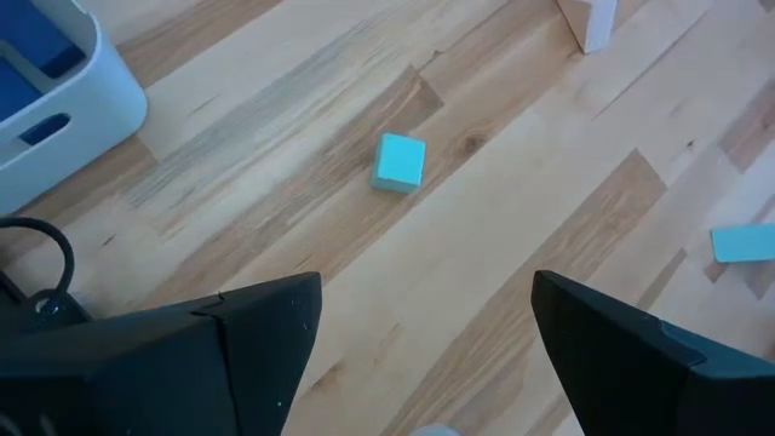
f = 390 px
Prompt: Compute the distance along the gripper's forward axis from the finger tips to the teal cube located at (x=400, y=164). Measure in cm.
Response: About 15.8cm, forward only.

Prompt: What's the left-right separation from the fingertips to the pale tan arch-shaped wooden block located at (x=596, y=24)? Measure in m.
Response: Something like 0.159m right.

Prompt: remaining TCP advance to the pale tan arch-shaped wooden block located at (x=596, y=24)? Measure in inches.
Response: 10.4in ahead.

